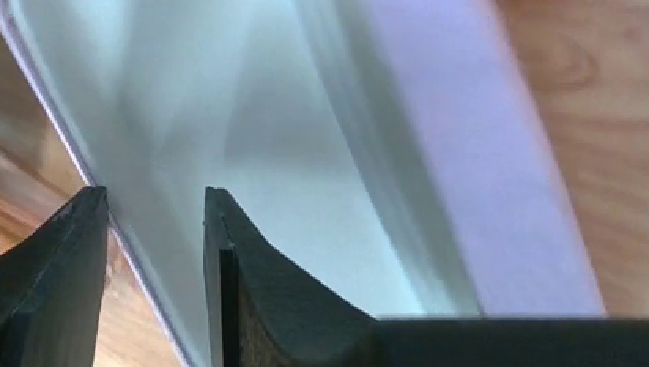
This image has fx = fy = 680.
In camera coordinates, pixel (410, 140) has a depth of 6 in.
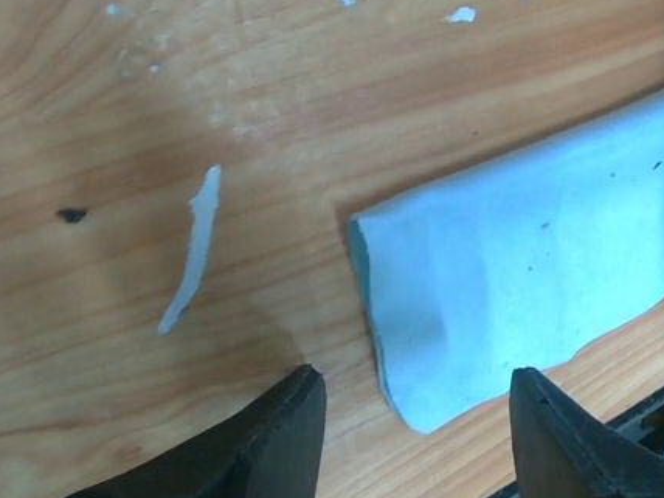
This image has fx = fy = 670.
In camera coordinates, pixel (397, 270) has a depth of 6 in.
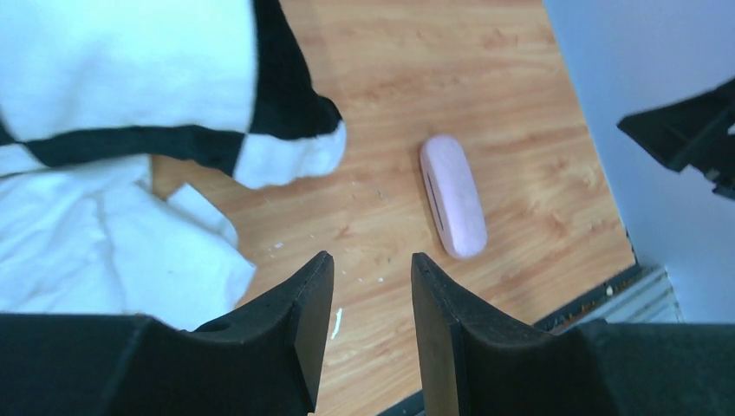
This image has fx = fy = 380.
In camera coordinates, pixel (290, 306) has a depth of 3 in.
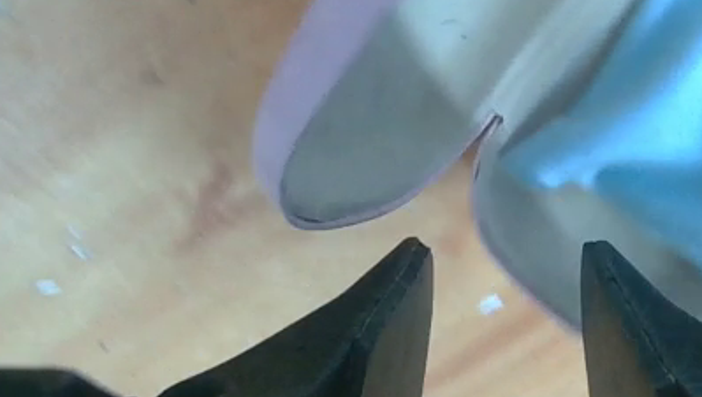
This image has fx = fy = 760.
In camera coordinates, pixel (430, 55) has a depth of 6 in.
